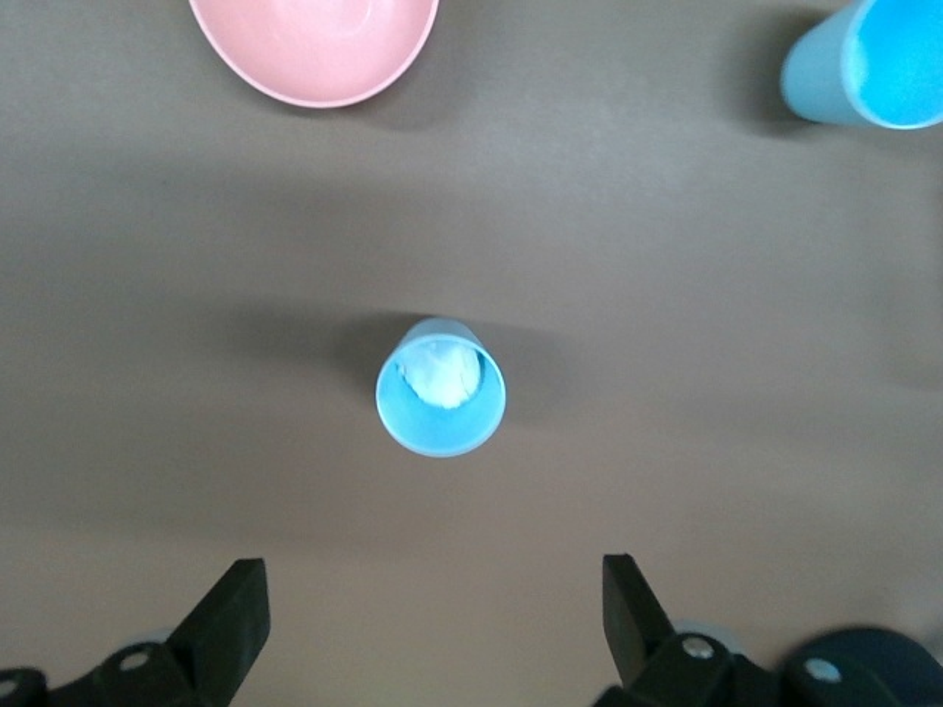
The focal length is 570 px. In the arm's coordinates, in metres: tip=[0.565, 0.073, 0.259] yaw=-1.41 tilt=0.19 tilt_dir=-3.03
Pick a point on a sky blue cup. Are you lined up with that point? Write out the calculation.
Sky blue cup: pixel (430, 430)
Spot straight below the gripper: (459, 330)
Offset right in the image ~ -0.018 m
Offset up in the image ~ -0.053 m
Image right, in the arm's axes = (cos(yaw), sin(yaw)) = (cos(-1.41), sin(-1.41)) = (0.160, -0.987)
Image up, in the arm's axes = (-sin(yaw), cos(yaw)) = (0.987, 0.160)
Move = offset right * image right + offset up * image up = -0.018 * (0.160, -0.987) + (-0.053) * (0.987, 0.160) = (-0.055, 0.009) m
New position = tip + move = (0.565, 0.073) + (-0.055, 0.009) = (0.510, 0.082) m
Distance to move = sqrt((-0.055)**2 + 0.009**2) = 0.056 m
Lined up (within 0.02 m)? 0.056 >= 0.02, so no
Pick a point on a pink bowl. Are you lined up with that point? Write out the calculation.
Pink bowl: pixel (310, 52)
Spot straight below the gripper: (459, 330)
Offset right in the image ~ -0.085 m
Offset up in the image ~ 0.177 m
Image right, in the arm's axes = (cos(yaw), sin(yaw)) = (cos(-1.41), sin(-1.41)) = (0.160, -0.987)
Image up, in the arm's axes = (-sin(yaw), cos(yaw)) = (0.987, 0.160)
Move = offset right * image right + offset up * image up = -0.085 * (0.160, -0.987) + 0.177 * (0.987, 0.160) = (0.161, 0.112) m
New position = tip + move = (0.565, 0.073) + (0.161, 0.112) = (0.726, 0.185) m
Distance to move = sqrt(0.161**2 + 0.112**2) = 0.196 m
Lined up (within 0.02 m)? 0.196 >= 0.02, so no
